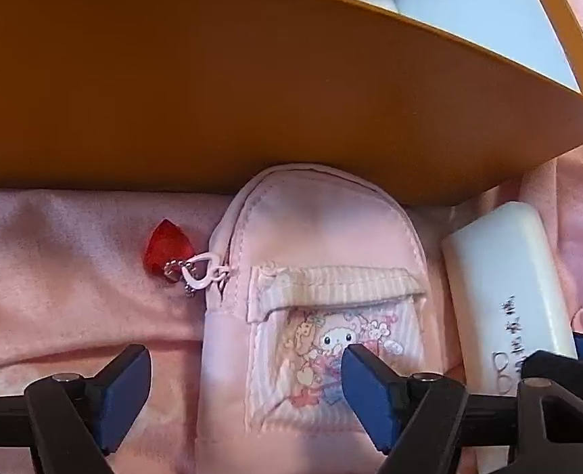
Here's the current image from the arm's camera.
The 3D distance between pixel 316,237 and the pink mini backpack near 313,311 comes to 1.1 in.
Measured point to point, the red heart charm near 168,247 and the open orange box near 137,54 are 3.2 in apart.
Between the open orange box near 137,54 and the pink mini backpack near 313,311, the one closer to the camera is the open orange box.
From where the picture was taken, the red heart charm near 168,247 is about 6.9 in away.
